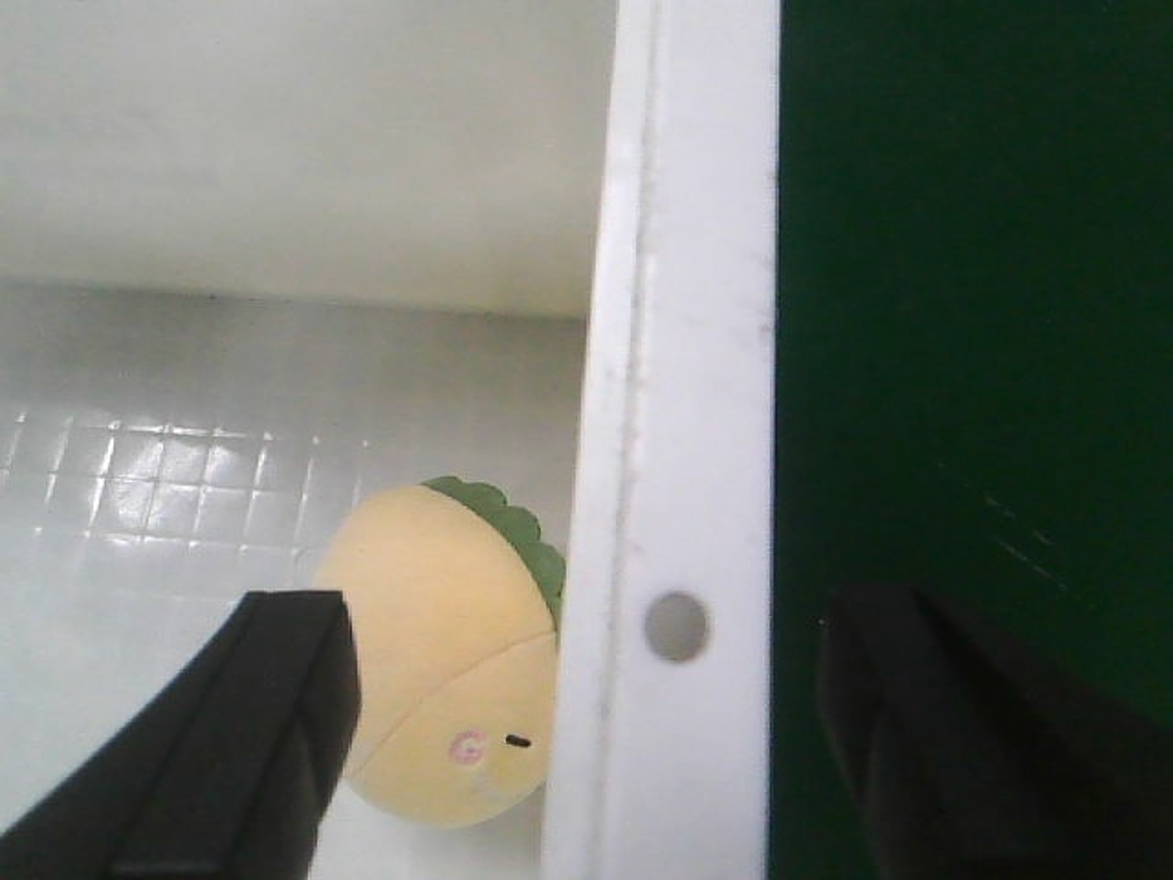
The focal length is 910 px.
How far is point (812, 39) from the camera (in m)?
0.330
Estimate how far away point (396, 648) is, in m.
0.240
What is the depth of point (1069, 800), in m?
0.075
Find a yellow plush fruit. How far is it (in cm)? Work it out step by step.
Position in the image: (446, 572)
Edge pixels: (427, 483), (476, 821)
Span in pixels = √((476 - 427)² + (821 - 483)²) = 342 px
Actual span ≈ 9.0 cm
Depth = focal length · actual span / span in pixels = 910 · 9.0 / 342 = 23.9 cm
